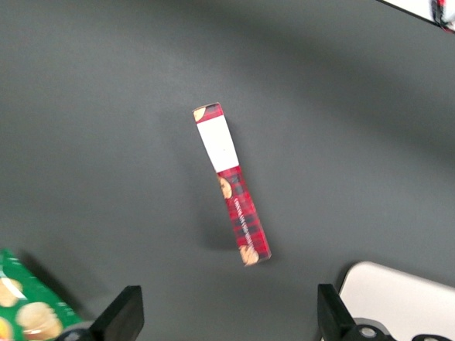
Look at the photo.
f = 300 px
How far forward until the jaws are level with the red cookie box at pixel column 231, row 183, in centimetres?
26.8 cm
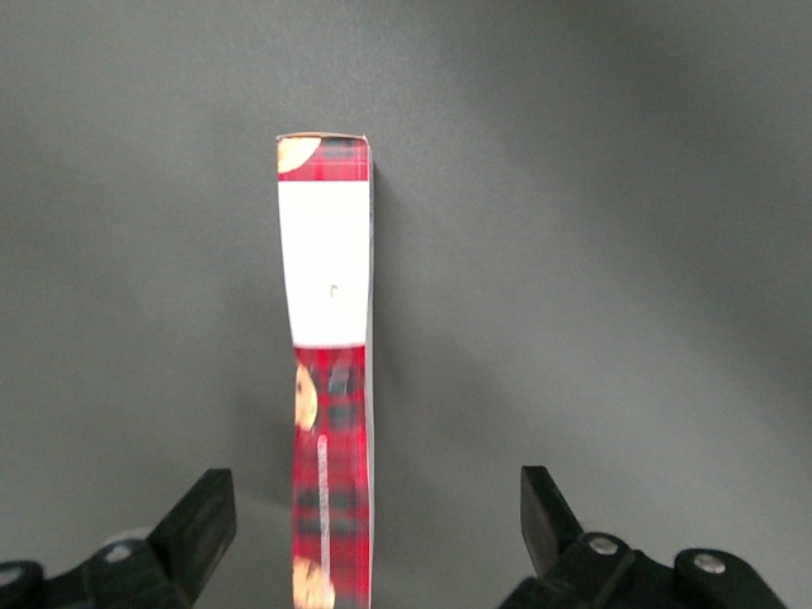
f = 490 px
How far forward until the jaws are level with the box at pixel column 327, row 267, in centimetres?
6.8 cm
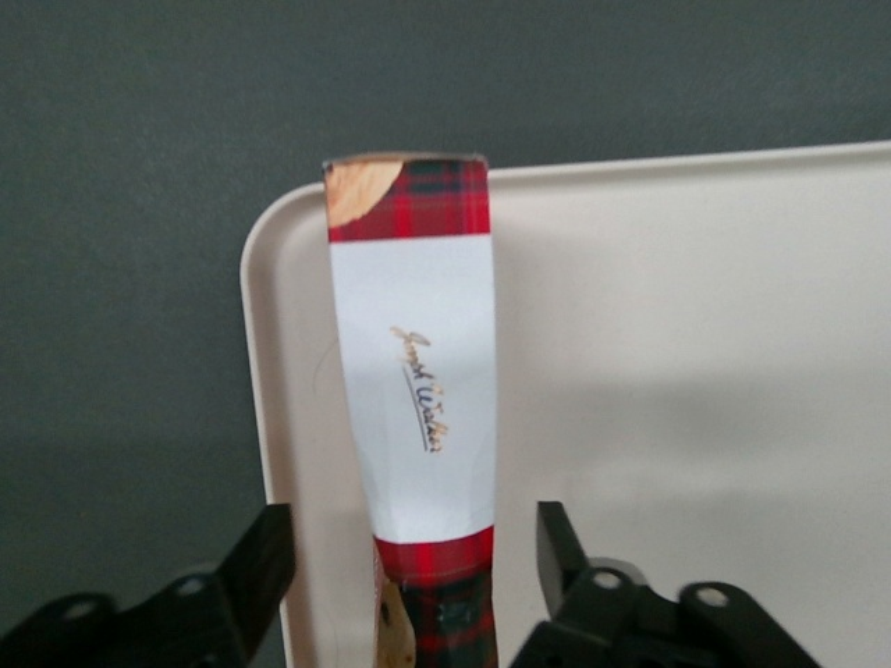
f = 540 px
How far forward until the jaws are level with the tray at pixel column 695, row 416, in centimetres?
5.6 cm
